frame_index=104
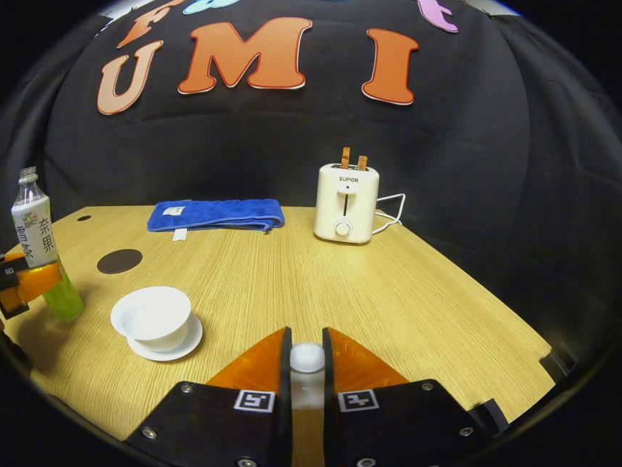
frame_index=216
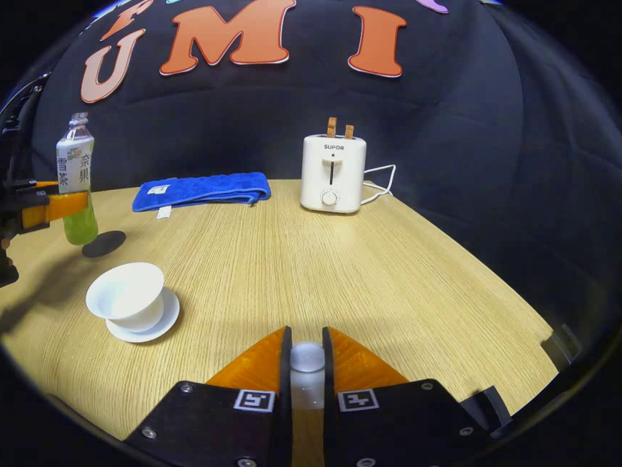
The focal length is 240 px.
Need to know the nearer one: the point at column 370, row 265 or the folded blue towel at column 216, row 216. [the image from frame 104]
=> point at column 370, row 265
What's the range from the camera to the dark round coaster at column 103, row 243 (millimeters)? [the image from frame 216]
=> 283
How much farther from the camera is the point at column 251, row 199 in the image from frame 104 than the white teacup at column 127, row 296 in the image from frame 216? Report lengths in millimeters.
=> 438
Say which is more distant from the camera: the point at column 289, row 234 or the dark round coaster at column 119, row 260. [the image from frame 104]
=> point at column 289, row 234
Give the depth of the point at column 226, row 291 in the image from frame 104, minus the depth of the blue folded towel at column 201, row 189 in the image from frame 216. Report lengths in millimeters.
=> -200
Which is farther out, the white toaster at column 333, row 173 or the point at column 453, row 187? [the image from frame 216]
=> point at column 453, row 187
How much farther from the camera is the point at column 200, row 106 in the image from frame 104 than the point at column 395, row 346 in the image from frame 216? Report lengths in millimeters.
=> 320
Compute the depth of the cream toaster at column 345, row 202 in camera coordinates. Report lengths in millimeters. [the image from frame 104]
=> 437
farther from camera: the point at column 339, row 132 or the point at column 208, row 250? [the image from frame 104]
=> point at column 339, row 132
